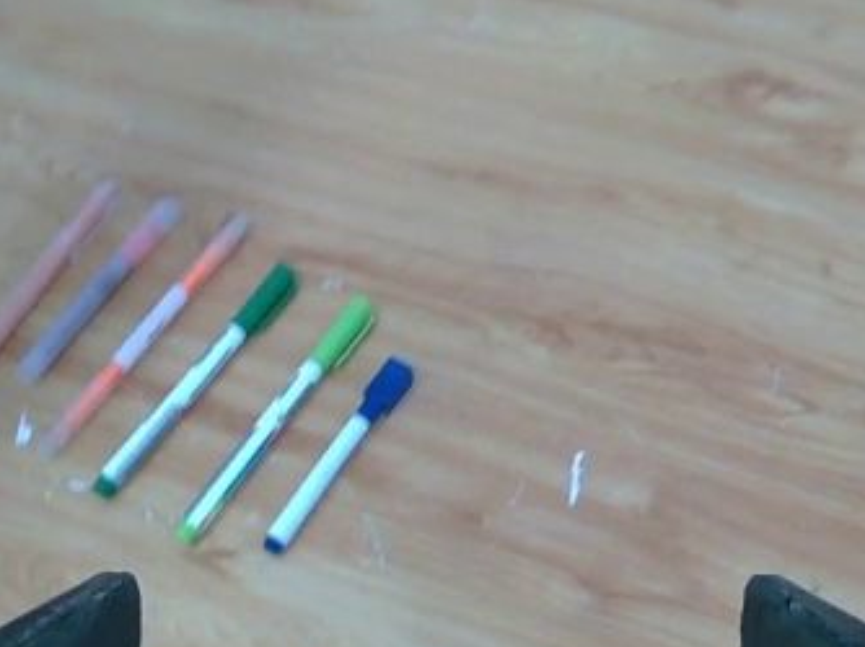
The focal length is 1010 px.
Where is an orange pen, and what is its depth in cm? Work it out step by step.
Position in the image: (236, 226)
Endpoints: (45, 451), (247, 215)
Apparent size = sqrt((247 - 45)^2 + (451 - 215)^2) = 311 px
Physical size ≈ 15.4 cm
Depth = focal length * physical size / apparent size = 1010 * 15.4 / 311 = 50.0 cm
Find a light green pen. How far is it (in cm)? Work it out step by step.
Position in the image: (353, 327)
Endpoints: (184, 539), (369, 303)
Apparent size = sqrt((369 - 184)^2 + (539 - 303)^2) = 300 px
Physical size ≈ 13.9 cm
Depth = focal length * physical size / apparent size = 1010 * 13.9 / 300 = 46.8 cm
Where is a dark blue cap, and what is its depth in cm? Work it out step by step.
Position in the image: (387, 386)
Endpoints: (362, 416), (408, 364)
Apparent size = sqrt((408 - 362)^2 + (416 - 364)^2) = 69 px
Physical size ≈ 3.2 cm
Depth = focal length * physical size / apparent size = 1010 * 3.2 / 69 = 46.8 cm
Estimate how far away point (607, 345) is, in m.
0.467
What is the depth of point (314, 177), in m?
0.528
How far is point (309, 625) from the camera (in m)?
0.411
